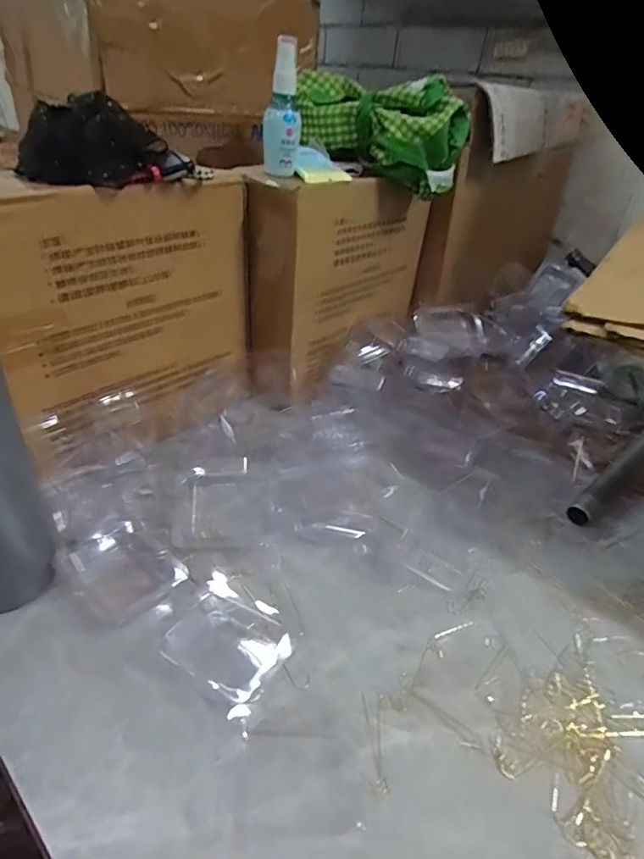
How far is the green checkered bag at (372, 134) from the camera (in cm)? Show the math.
Endpoints: (301, 134), (469, 134)
Real span ≈ 20.0 cm
Apparent span = 469 − 301 = 168 px
Focal length ≈ 510 px
Depth = focal length × real span ÷ apparent span = 510 × 20.0 ÷ 168 = 60.7 cm
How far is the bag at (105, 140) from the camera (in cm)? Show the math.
Endpoints: (17, 153), (194, 164)
Real span ≈ 15.1 cm
Apparent span = √((194 − 17)² + (164 − 153)²) = 177 px
Depth = focal length × real span ÷ apparent span = 510 × 15.1 ÷ 177 = 43.5 cm
